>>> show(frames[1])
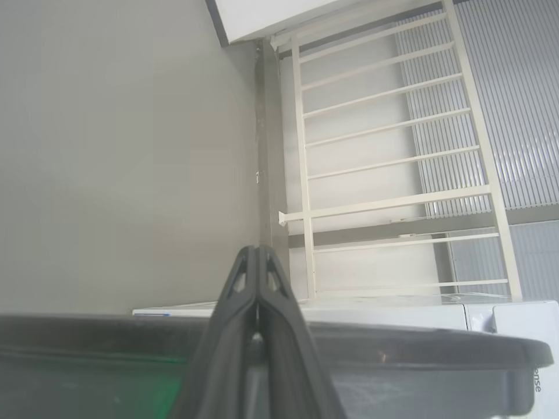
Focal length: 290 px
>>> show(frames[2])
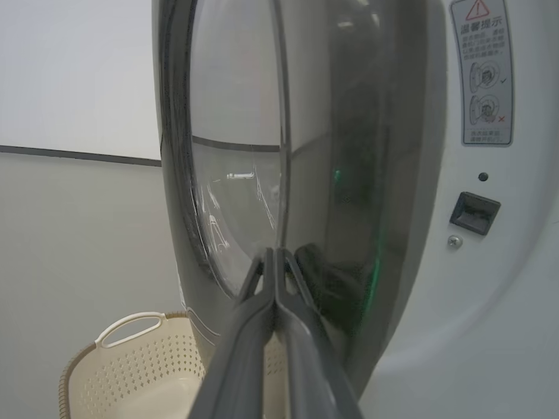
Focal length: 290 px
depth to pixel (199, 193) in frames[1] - 908 millimeters
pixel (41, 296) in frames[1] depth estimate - 467 millimeters
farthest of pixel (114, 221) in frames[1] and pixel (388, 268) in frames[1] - pixel (388, 268) in frames[1]
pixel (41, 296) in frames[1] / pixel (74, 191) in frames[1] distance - 203 millimeters
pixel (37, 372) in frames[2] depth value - 469 millimeters
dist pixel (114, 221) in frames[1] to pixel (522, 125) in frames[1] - 1339 millimeters
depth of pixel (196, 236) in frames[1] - 870 millimeters
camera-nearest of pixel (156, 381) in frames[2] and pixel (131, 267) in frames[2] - pixel (156, 381) in frames[2]
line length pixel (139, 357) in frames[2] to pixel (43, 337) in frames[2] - 232 millimeters
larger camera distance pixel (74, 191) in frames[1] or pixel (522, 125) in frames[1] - pixel (522, 125) in frames[1]
